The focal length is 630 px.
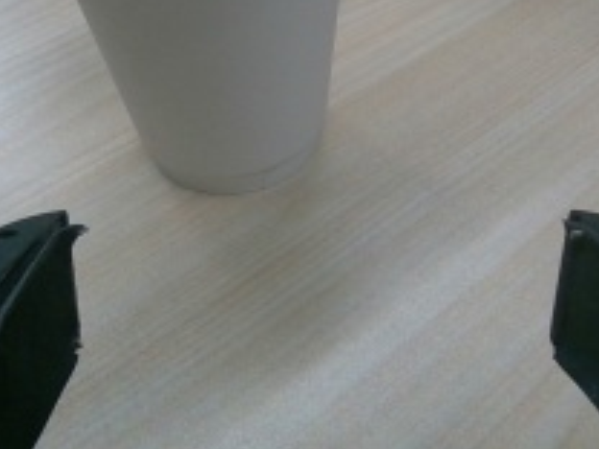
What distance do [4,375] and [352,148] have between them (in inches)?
5.85

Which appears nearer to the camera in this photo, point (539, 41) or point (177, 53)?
point (177, 53)

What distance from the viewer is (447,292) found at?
16.9cm

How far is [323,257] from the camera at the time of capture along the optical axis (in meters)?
0.178

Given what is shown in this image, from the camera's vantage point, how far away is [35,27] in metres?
0.261

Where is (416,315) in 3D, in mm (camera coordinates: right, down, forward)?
(30, 23, 165)

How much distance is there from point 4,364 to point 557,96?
0.651 feet

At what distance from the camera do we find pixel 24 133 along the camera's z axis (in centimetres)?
21.7

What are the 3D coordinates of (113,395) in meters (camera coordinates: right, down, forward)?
(-0.046, 0.042, 0.154)

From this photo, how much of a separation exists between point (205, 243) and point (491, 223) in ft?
0.271

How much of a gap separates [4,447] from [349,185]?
13.7 cm

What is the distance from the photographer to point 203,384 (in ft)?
0.510

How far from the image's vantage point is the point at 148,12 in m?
0.140

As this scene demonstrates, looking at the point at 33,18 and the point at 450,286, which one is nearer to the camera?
the point at 450,286

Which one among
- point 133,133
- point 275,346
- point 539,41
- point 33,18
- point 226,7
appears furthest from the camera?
point 33,18

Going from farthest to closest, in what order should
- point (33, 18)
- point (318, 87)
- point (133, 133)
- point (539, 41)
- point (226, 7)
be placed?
point (33, 18) → point (539, 41) → point (133, 133) → point (318, 87) → point (226, 7)

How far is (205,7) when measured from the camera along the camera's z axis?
0.456ft

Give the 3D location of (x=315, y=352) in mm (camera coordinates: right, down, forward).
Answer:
(4, 32, 159)

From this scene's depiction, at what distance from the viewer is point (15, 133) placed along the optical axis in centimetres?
21.7

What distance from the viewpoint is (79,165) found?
20.6 cm

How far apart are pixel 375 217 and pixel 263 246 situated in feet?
0.112

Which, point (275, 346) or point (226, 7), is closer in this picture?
point (226, 7)

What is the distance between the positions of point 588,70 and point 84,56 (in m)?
0.191
